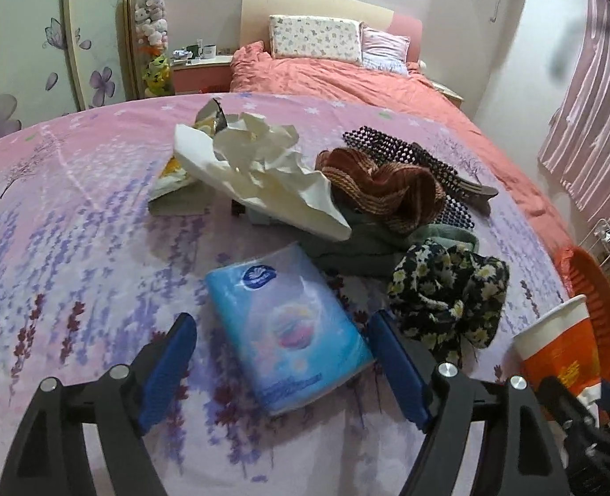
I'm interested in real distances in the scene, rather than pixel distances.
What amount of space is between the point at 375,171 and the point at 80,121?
1.359 feet

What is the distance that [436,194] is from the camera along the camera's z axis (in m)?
0.13

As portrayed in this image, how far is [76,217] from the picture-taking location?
0.516 ft

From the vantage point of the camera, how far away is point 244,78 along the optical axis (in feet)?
3.80

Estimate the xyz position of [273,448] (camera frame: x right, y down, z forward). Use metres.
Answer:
(-0.012, 0.089, 0.096)

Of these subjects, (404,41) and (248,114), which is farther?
(404,41)

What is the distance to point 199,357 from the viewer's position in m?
0.12

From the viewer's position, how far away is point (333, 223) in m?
0.13

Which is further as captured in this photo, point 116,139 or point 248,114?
point 116,139

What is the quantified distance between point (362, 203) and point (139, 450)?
0.443 feet

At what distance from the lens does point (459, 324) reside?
116 millimetres

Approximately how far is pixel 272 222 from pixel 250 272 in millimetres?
50

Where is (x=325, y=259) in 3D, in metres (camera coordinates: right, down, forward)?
(0.012, 0.007, 0.157)

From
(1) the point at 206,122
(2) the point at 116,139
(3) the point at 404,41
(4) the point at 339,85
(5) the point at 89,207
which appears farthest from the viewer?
(3) the point at 404,41

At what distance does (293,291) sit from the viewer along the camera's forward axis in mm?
122

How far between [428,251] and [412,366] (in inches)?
2.08

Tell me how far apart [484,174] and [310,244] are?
0.29 metres

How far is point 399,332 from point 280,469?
0.08m

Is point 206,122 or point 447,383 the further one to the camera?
point 206,122

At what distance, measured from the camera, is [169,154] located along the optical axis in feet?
0.72

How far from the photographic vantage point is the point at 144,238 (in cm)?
15.7

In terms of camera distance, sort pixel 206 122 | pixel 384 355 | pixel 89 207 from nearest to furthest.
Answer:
pixel 384 355, pixel 89 207, pixel 206 122

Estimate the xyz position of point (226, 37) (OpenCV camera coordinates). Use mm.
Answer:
(-550, -1590, 1531)
